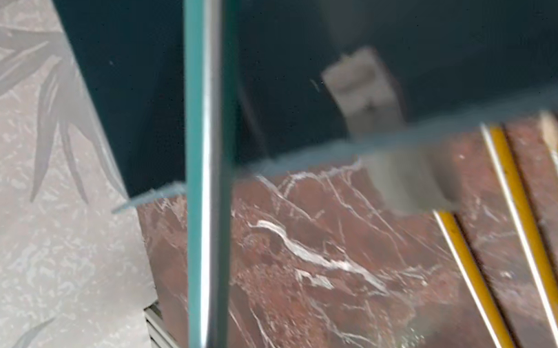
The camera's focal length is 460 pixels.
How far apart are the spot at pixel (122, 280) and the spot at pixel (197, 250) in real space, point to point? ~648mm
Please report the distance between the lens and the spot at pixel (386, 336). ~294mm
distance from the spot at pixel (386, 336) to the spot at pixel (218, 181)? ~253mm
Which is nearer in depth, the spot at pixel (122, 280) or the spot at pixel (324, 335)? the spot at pixel (324, 335)
